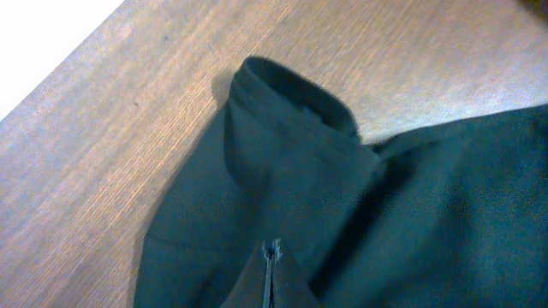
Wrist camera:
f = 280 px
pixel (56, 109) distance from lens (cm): 24.9
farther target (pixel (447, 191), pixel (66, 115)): pixel (66, 115)
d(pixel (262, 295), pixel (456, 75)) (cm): 28.0
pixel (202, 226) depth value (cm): 21.0
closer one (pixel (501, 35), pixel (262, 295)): pixel (262, 295)
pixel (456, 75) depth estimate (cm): 25.6
